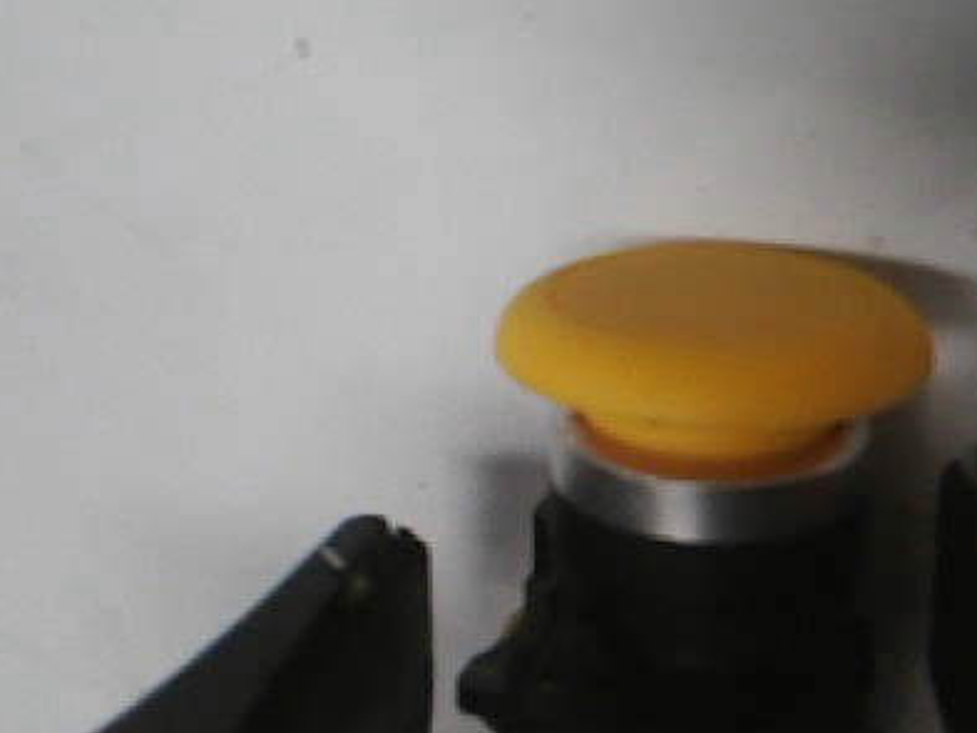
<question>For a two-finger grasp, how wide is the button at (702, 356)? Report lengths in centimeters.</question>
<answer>~3.8 centimeters</answer>
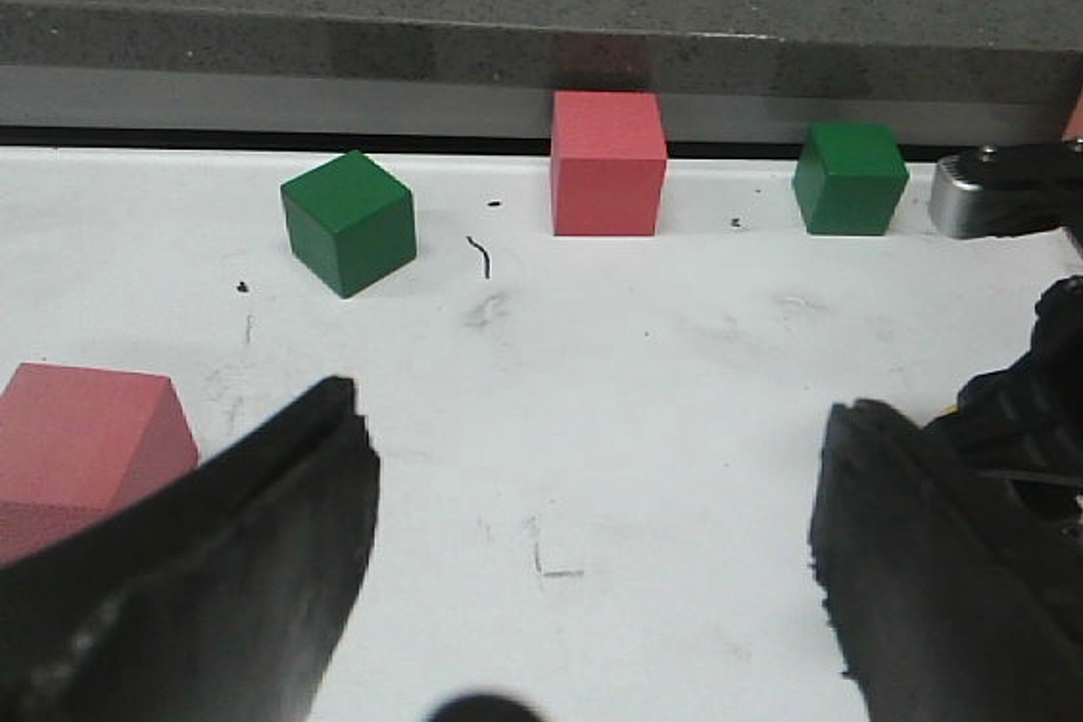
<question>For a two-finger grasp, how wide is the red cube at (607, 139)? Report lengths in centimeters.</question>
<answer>~6.1 centimeters</answer>
